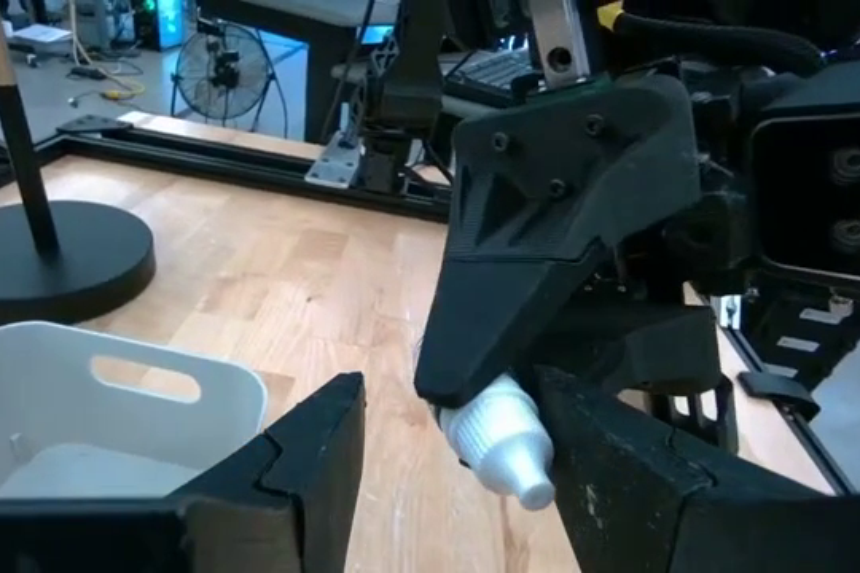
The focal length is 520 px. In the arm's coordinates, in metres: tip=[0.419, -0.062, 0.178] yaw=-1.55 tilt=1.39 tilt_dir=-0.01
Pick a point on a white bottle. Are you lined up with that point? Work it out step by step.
White bottle: pixel (499, 441)
Where the gripper would land, going straight down: (443, 382)
Offset right in the image ≈ 0.009 m
Offset up in the image ≈ -0.018 m
Image right, in the arm's axes = (cos(yaw), sin(yaw)) = (cos(-1.55), sin(-1.55)) = (0.021, -1.000)
Image up, in the arm's axes = (-sin(yaw), cos(yaw)) = (1.000, 0.021)
Move = offset right × image right + offset up × image up = 0.009 × (0.021, -1.000) + (-0.018) × (1.000, 0.021) = (-0.018, -0.009) m
Goal = tip + move = (0.419, -0.062) + (-0.018, -0.009) = (0.401, -0.071) m
Length of the move = √((-0.018)² + (-0.009)²) = 0.02012 m
Lined up (within 0.02 m)? 0.02012 ≥ 0.02, so no
